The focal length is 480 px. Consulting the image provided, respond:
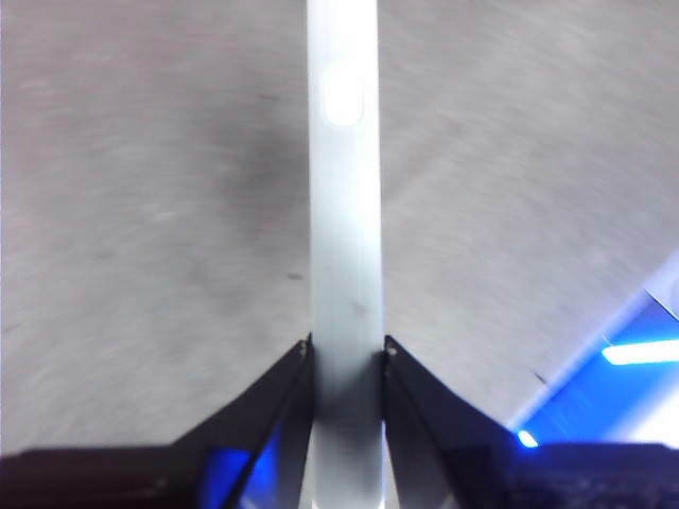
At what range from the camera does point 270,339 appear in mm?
295

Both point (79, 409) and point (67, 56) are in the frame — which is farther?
point (67, 56)

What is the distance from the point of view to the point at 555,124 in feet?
1.000

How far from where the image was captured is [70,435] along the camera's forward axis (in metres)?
0.294

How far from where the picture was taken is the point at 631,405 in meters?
0.280

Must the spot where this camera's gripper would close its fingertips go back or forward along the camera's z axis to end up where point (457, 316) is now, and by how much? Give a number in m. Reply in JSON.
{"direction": "forward", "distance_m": 0.157}

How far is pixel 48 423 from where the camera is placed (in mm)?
296

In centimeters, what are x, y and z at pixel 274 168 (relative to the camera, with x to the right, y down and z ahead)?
(-4.8, -5.7, 31.3)

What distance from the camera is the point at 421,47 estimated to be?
320 mm

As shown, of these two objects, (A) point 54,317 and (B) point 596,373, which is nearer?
(B) point 596,373

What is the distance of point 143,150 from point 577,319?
29.4 cm

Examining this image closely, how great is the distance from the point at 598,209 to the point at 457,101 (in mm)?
110

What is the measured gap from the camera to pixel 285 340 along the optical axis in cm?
29.5

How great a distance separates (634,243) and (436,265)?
118mm

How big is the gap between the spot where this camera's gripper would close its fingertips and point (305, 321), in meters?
0.166

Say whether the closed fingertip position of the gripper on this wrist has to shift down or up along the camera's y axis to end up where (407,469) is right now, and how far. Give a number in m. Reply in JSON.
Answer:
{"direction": "down", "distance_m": 0.017}

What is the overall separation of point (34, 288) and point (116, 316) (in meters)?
0.059

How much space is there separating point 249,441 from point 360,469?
1.72 inches

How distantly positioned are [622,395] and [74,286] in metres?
0.341

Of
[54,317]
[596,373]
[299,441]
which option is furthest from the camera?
[54,317]

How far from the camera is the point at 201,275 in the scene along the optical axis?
305 millimetres

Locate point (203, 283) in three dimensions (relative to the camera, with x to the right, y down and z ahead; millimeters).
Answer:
(-91, 18, 304)

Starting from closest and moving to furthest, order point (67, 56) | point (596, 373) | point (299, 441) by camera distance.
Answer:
1. point (299, 441)
2. point (596, 373)
3. point (67, 56)

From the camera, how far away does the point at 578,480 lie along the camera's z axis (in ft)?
0.172

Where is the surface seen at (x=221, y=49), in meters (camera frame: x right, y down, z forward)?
(-0.086, -0.140, 0.329)

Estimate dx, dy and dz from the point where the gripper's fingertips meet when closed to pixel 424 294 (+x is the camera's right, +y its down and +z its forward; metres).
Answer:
(0.047, -0.003, 0.161)

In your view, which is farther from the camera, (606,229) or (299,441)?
(606,229)
